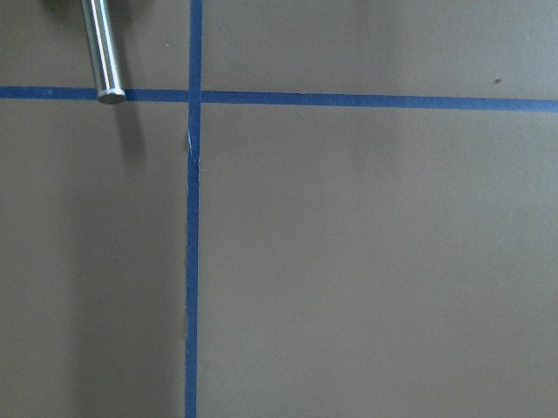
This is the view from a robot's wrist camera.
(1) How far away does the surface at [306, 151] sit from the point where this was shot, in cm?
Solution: I'd estimate 35 cm.
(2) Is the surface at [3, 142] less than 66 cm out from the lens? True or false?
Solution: True
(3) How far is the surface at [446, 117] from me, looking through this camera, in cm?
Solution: About 35 cm from the camera.
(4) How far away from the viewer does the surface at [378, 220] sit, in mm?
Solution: It's roughly 350 mm from the lens.
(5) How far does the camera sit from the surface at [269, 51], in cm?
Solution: 34 cm.
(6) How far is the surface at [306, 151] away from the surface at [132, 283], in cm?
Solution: Close to 19 cm.
